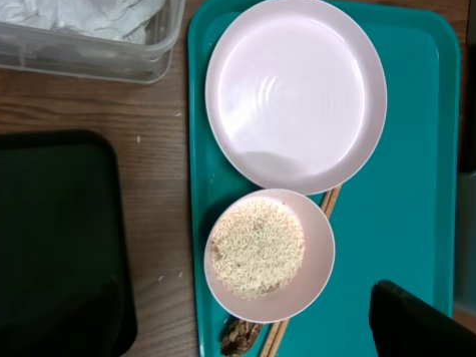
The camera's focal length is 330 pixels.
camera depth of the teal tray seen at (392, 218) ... 371 millimetres
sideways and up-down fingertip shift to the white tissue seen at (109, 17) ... Left 105 millimetres, up 73 millimetres
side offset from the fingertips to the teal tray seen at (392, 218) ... Right 166 millimetres
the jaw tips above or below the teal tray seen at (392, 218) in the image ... Below
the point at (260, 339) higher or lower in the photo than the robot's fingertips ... Lower
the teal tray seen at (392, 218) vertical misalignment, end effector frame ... Down 133 millimetres
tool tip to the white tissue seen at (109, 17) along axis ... 205 millimetres
